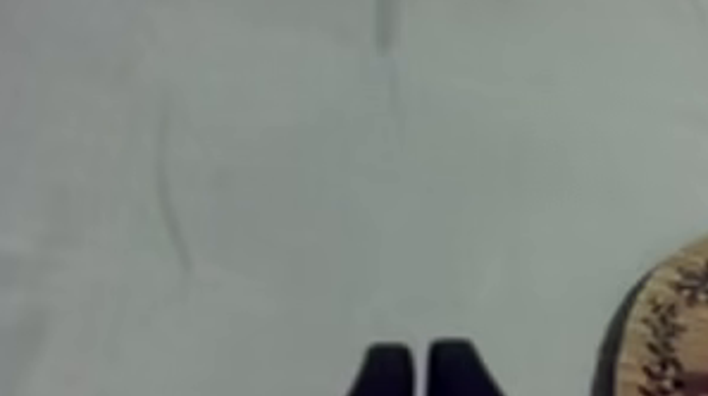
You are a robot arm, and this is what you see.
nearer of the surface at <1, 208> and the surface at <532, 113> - The surface at <1, 208>
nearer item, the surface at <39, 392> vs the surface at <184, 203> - The surface at <39, 392>
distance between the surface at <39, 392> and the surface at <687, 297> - 28.0 cm
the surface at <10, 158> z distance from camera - 38.5 cm
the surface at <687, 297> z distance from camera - 40.0 cm
